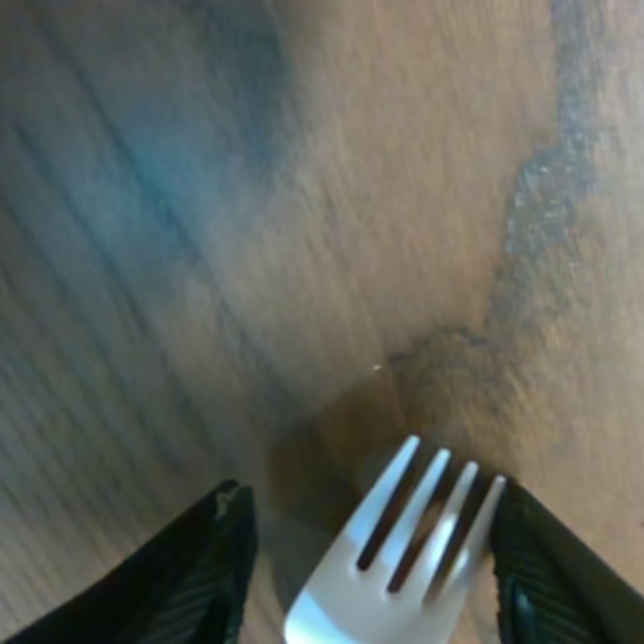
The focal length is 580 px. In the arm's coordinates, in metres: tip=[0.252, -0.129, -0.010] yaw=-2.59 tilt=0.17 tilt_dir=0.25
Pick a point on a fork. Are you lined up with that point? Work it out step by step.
Fork: pixel (347, 609)
Where the gripper would land: (367, 532)
Error right in the picture ≈ -0.001 m
Error up in the picture ≈ -0.003 m
Picture right, in the arm's axes = (cos(yaw), sin(yaw)) = (cos(-2.59), sin(-2.59)) = (-0.852, -0.524)
Picture up, in the arm's axes = (-sin(yaw), cos(yaw)) = (0.524, -0.852)
Move = error right · picture right + error up · picture up = -0.001 · (-0.852, -0.524) + (-0.003) · (0.524, -0.852) = (-0.001, 0.003) m
Target = tip + move = (0.252, -0.129) + (-0.001, 0.003) = (0.251, -0.126) m
Distance to move = √((-0.001)² + 0.003²) = 0.003 m
Lined up (within 0.02 m)? 0.003 < 0.02, so yes
